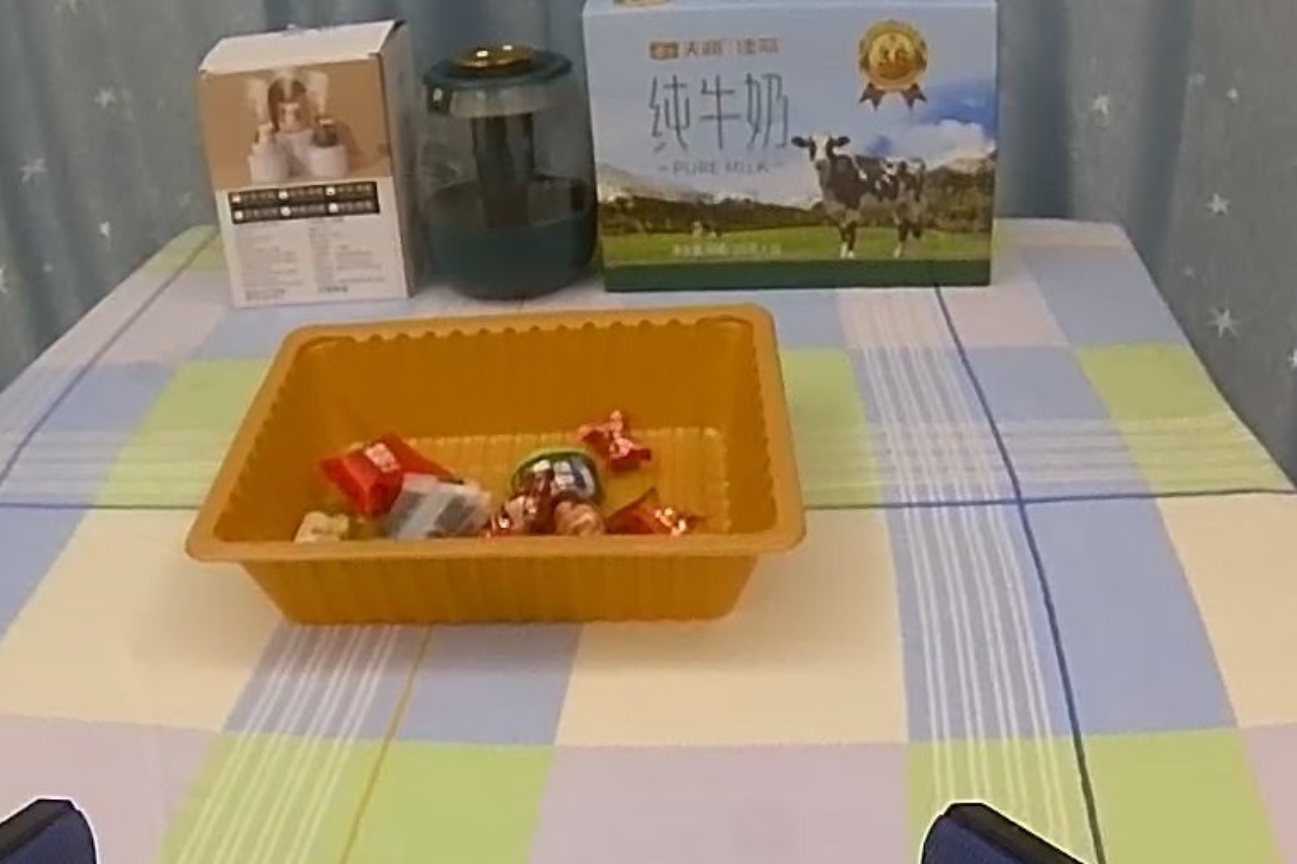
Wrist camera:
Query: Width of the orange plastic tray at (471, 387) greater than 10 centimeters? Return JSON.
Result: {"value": true}
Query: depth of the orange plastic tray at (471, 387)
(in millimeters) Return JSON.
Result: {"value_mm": 719}
